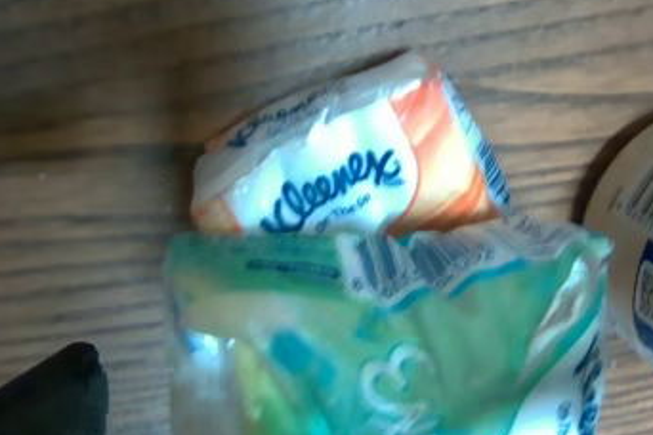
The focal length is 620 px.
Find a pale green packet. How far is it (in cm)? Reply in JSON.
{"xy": [388, 371], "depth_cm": 9.1}
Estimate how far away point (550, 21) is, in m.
0.139
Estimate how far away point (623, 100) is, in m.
0.148
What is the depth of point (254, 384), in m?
0.091
